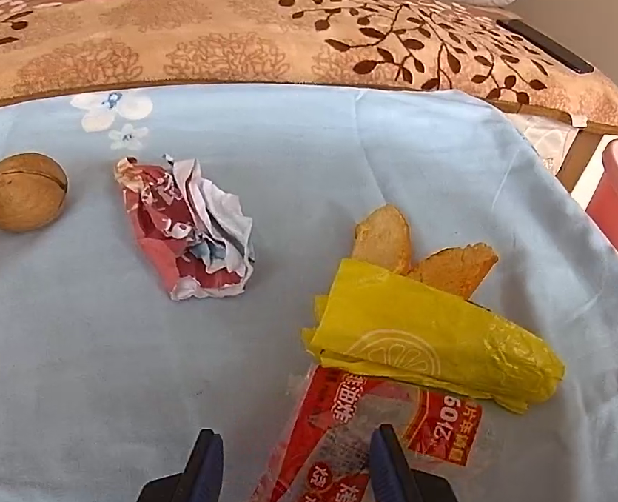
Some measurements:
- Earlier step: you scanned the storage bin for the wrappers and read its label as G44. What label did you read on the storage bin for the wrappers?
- The storage bin's label read G44.
- Which of point [494, 195] and point [390, 446] is at the greater distance from the camera?
- Point [494, 195]
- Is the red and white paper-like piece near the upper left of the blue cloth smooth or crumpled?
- It is crumpled.
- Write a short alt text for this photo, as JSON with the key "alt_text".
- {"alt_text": "A robot gripper above a light blue cloth holding a walnut, a crumpled wrapper, a yellow packet by two toasted slices, and a red and clear food packet."}
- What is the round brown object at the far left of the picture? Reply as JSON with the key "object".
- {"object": "walnut"}
- Give me the direct distance from point [81, 6] to point [403, 25]. Answer in cm.
- 34.0 cm
